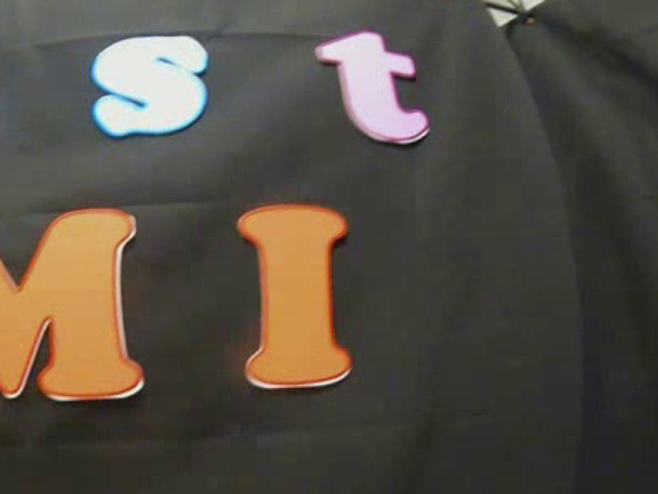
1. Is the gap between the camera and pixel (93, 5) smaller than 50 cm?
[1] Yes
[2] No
[2] No
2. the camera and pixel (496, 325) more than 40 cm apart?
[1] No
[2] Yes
[2] Yes
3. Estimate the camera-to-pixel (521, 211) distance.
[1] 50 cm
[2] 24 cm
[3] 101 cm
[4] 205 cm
[3] 101 cm
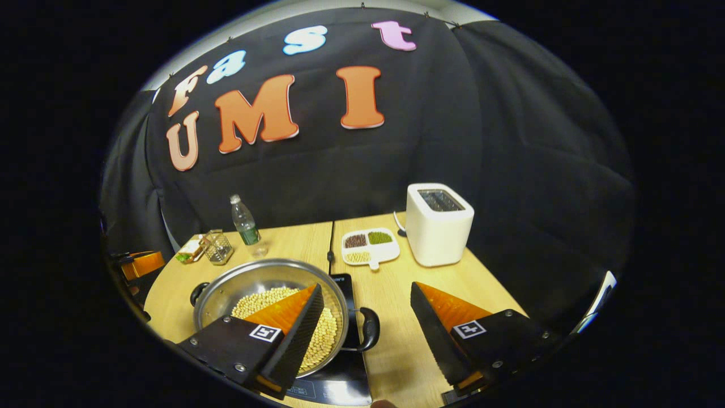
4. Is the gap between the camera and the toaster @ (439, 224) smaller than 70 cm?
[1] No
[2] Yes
[2] Yes
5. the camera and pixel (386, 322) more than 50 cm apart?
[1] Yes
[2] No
[2] No
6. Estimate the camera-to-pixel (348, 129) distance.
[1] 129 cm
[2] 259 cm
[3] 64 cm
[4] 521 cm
[3] 64 cm
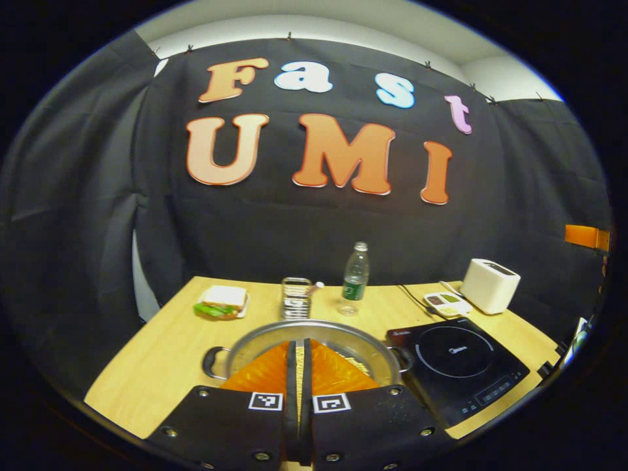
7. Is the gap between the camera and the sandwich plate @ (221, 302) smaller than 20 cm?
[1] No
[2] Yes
[1] No
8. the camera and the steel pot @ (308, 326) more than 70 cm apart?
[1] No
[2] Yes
[1] No
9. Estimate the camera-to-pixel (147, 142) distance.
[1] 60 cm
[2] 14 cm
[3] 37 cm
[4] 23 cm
[1] 60 cm
